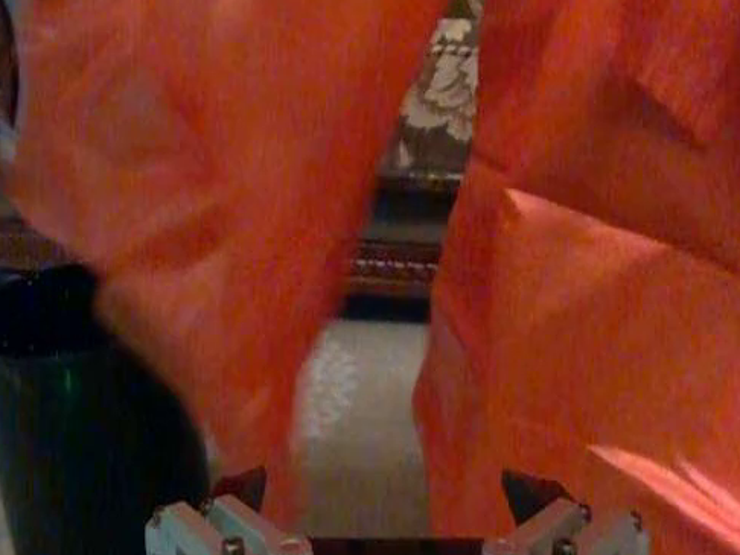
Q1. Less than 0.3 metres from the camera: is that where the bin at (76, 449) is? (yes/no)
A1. No.

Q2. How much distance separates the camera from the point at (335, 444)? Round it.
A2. About 0.78 metres.

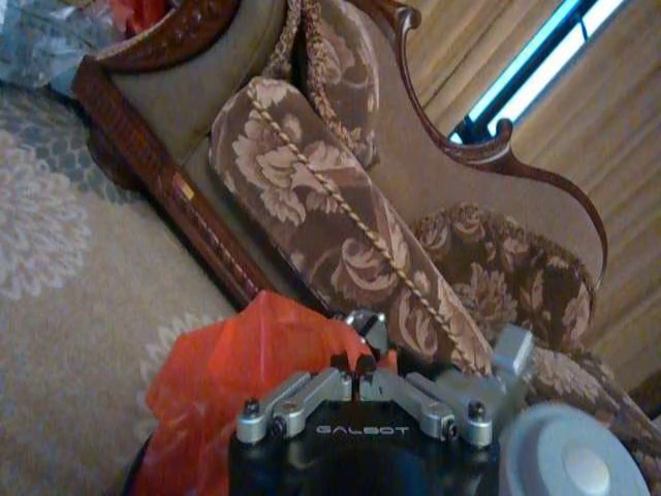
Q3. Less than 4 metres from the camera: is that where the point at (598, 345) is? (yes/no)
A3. Yes.

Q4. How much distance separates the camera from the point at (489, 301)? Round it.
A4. About 1.36 metres.

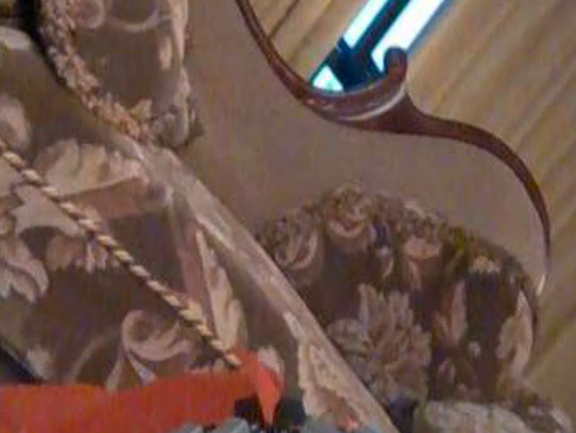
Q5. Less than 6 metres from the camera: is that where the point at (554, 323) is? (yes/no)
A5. Yes.

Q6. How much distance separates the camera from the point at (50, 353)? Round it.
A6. About 0.58 metres.

